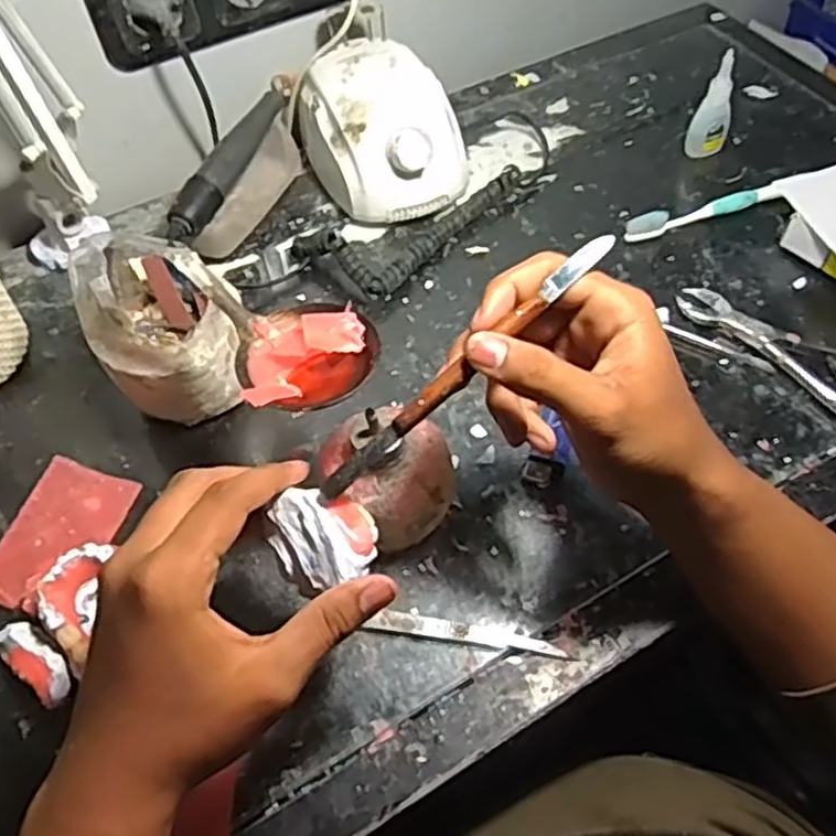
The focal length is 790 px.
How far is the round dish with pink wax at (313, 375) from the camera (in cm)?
40.3
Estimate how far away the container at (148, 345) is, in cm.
47.3
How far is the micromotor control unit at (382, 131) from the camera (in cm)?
61.2
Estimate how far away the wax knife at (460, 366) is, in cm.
35.5
